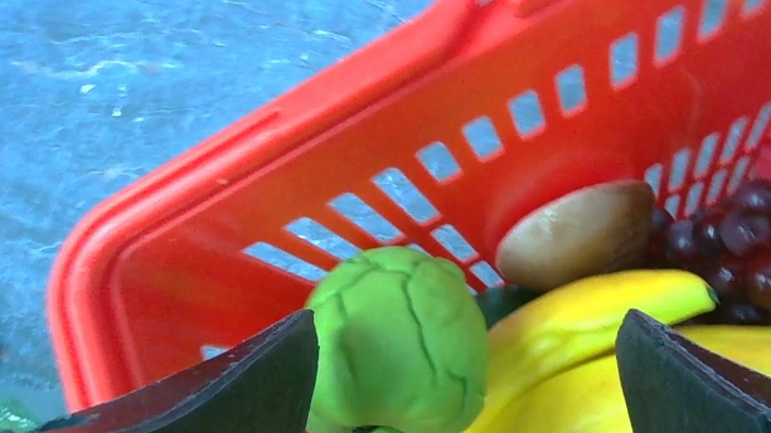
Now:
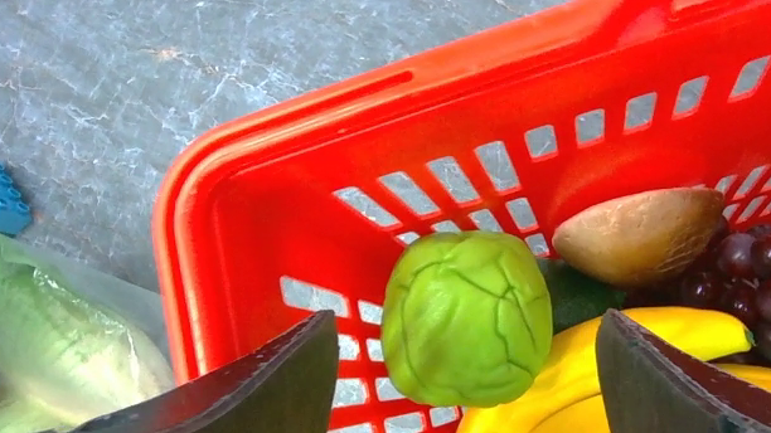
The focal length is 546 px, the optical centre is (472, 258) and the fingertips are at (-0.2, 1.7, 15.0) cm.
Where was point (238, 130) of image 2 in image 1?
[121, 201]
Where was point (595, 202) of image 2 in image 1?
[523, 214]
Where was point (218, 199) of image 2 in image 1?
[115, 274]
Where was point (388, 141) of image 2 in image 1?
[277, 186]
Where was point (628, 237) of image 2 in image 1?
[564, 242]
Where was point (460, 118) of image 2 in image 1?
[342, 150]
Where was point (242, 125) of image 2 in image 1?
[125, 195]
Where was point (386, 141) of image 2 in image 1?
[274, 187]
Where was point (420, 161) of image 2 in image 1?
[320, 203]
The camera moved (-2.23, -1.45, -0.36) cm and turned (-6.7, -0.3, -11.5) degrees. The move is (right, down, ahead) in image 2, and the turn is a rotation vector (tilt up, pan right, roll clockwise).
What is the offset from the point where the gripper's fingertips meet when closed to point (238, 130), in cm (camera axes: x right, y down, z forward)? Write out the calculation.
In image 1: (121, 201)
Lens distortion: small
Corrected for the turn = (121, 201) rotated by (6.7, 0.3, 11.5) degrees = (141, 65)
Shift in x = 141 - 238 = -97 px
Pixels from centre = 141 - 472 = -331 px
Depth = (focal length · move right - pixels from centre · move ahead) / shift = (546 · (-2.23) - (-331) · (-0.36)) / (-97) = (-1217.58 - 119.16) / (-97) = -1336.74 / (-97) = 13.8 cm
Right of the camera = (x - centre x) · depth / focal length = (238 - 472) · 13.8 / 546 = -5.9 cm
Down from the camera = (y - centre y) · depth / focal length = (130 - 258) · 13.8 / 546 = -3.2 cm
From the fingertips = (right, down, depth) - fingertips = (-5.9, -3.2, 13.8) - (-0.2, 1.7, 15.0) = (-5.7, -4.9, -1.2) cm
Is that point where the fingertips would close? no
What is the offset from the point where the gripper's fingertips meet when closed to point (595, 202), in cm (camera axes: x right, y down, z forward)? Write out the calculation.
In image 1: (523, 214)
Lens distortion: small
Corrected for the turn = (523, 214) rotated by (6.7, 0.3, 11.5) degrees = (541, 161)
Shift in x = 541 - 595 = -54 px
Pixels from centre = 541 - 472 = 69 px
Depth = (focal length · move right - pixels from centre · move ahead) / shift = (546 · (-2.23) - 69 · (-0.36)) / (-54) = (-1217.58 - (-24.84)) / (-54) = -1192.74 / (-54) = 22.1 cm
Right of the camera = (x - centre x) · depth / focal length = (595 - 472) · 22.1 / 546 = 5.0 cm
Down from the camera = (y - centre y) · depth / focal length = (202 - 258) · 22.1 / 546 = -2.3 cm
From the fingertips = (right, down, depth) - fingertips = (5.0, -2.3, 22.1) - (-0.2, 1.7, 15.0) = (5.2, -4.0, 7.1) cm
Is that point where the fingertips would close? no
